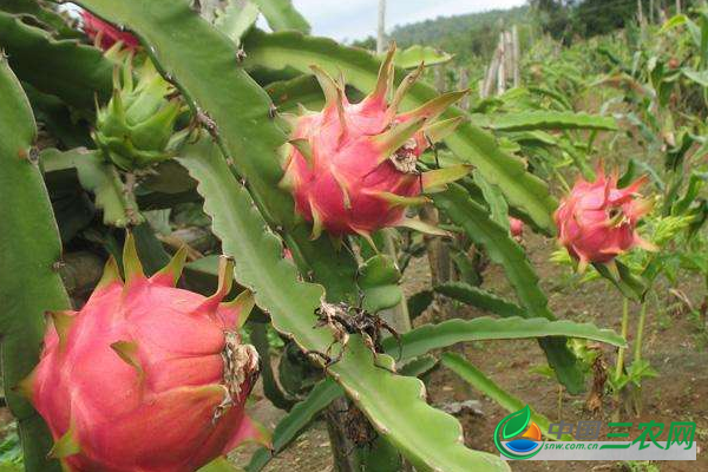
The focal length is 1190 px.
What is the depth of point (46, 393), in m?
0.633
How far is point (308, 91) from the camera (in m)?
0.903
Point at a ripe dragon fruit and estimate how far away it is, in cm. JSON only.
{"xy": [366, 157], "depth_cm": 72.7}
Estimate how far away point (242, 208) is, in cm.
76.3
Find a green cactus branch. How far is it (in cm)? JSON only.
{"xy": [415, 96], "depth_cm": 93.2}
